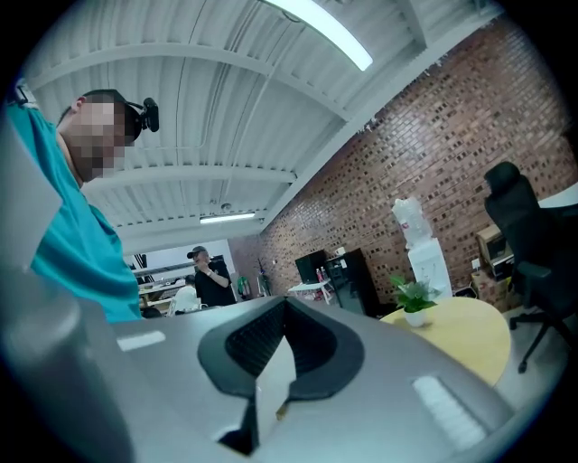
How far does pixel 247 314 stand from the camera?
7.5cm

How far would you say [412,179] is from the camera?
1.569 meters

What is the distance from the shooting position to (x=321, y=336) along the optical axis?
70 mm

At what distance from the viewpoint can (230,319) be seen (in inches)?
2.61

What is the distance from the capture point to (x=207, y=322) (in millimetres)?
59
